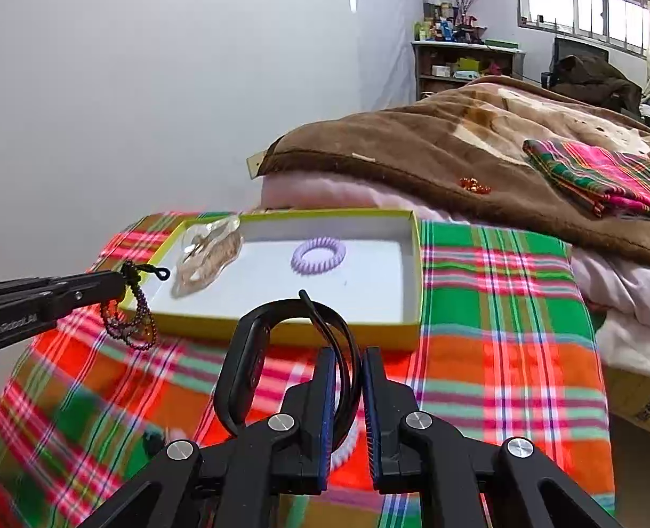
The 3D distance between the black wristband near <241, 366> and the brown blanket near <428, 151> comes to 52 centimetres.
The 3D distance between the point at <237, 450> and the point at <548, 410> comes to 21 centimetres.
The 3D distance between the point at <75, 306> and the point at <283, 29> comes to 138 centimetres.
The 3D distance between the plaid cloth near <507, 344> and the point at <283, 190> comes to 45 centimetres.
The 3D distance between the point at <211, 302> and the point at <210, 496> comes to 26 centimetres.
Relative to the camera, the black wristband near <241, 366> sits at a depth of 12 centimetres.
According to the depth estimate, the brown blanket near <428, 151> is 53 centimetres from the camera.
